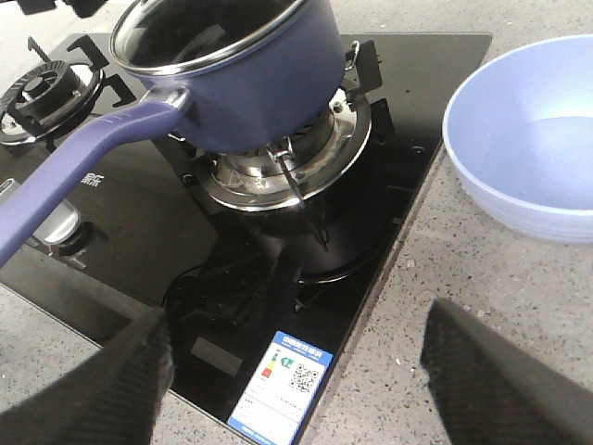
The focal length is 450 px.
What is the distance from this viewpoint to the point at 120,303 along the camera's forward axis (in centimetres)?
38.7

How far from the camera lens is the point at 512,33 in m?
0.435

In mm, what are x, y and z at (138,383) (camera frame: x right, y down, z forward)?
(-33, 34, 92)

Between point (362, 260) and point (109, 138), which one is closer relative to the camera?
point (109, 138)

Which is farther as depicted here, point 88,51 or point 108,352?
point 88,51

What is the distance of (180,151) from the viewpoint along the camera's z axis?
43.2 cm

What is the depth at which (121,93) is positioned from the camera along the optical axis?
62.0 cm

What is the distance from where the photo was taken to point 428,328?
4.44 inches

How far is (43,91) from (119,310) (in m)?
0.410

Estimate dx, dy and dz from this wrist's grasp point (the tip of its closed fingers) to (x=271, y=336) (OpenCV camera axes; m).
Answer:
(-0.021, 0.055, 0.203)

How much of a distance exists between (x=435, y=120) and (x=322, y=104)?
112mm

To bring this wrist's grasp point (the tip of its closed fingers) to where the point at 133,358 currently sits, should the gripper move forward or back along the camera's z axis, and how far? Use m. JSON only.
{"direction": "back", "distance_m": 0.027}

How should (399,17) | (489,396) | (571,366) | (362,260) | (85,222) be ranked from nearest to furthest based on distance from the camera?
1. (489,396)
2. (571,366)
3. (362,260)
4. (85,222)
5. (399,17)

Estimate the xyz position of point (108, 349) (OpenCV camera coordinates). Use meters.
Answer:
(-0.038, 0.027, 0.092)

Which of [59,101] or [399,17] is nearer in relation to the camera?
[399,17]

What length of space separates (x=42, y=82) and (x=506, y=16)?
1.939ft

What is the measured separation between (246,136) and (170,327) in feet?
0.520

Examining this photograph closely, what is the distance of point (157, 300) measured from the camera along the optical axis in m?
0.375

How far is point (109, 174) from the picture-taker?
511 millimetres

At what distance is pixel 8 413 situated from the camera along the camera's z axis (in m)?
0.071

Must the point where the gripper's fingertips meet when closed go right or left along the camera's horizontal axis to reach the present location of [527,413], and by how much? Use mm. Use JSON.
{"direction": "right", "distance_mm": 34}

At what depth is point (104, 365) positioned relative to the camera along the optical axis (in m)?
0.085

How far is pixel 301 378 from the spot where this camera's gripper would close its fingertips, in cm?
19.2

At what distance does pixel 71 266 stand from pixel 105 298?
0.068m

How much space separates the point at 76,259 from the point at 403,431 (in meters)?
0.338

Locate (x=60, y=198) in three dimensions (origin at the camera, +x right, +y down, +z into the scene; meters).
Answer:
(-0.133, -0.008, 0.253)

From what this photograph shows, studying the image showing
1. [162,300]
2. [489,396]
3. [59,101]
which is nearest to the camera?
[489,396]
